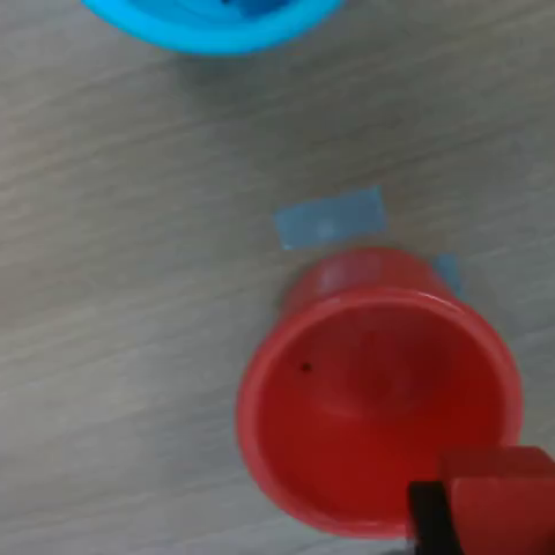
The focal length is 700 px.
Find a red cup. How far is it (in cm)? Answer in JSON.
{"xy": [377, 375], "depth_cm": 30.1}
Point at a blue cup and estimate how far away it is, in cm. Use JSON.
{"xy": [223, 28], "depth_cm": 19.1}
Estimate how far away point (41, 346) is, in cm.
29.8
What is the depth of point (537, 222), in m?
0.29
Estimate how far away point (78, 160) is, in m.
0.27
